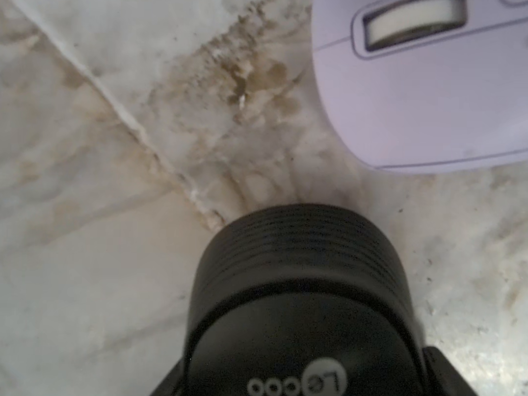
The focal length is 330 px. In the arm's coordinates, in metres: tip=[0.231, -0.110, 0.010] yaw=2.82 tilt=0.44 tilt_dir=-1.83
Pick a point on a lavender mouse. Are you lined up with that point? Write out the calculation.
Lavender mouse: pixel (501, 29)
Going straight down, the gripper lands at: (304, 369)
Offset right in the picture ≈ 0.035 m
Offset up in the picture ≈ 0.077 m
Picture right, in the arm's axes = (cos(yaw), sin(yaw)) = (cos(2.82), sin(2.82)) = (-0.949, 0.316)
Picture up, in the arm's axes = (-sin(yaw), cos(yaw)) = (-0.316, -0.949)
Move = offset right · picture right + offset up · picture up = 0.035 · (-0.949, 0.316) + 0.077 · (-0.316, -0.949) = (-0.058, -0.062) m
New position = tip + move = (0.231, -0.110) + (-0.058, -0.062) = (0.173, -0.172) m
Length of the move = √((-0.058)² + (-0.062)²) = 0.085 m
Lined up (within 0.02 m)? 0.085 ≥ 0.02, so no
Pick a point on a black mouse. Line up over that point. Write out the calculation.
Black mouse: pixel (297, 309)
Going straight down, the gripper lands at: (304, 369)
Offset right in the picture ≈ -0.001 m
Offset up in the picture ≈ 0.027 m
Picture right, in the arm's axes = (cos(yaw), sin(yaw)) = (cos(2.82), sin(2.82)) = (-0.949, 0.316)
Picture up, in the arm's axes = (-sin(yaw), cos(yaw)) = (-0.316, -0.949)
Move = offset right · picture right + offset up · picture up = -0.001 · (-0.949, 0.316) + 0.027 · (-0.316, -0.949) = (-0.008, -0.026) m
New position = tip + move = (0.231, -0.110) + (-0.008, -0.026) = (0.223, -0.136) m
Length of the move = √((-0.008)² + (-0.026)²) = 0.027 m
Lined up before moving (within 0.02 m)? 0.027 ≥ 0.02, so no
